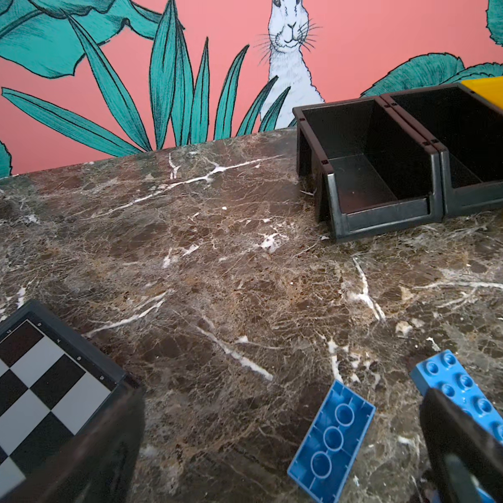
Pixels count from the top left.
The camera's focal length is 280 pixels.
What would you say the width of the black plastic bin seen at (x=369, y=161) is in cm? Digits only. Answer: 17.6
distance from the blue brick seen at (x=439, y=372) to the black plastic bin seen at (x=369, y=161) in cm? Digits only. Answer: 28.6
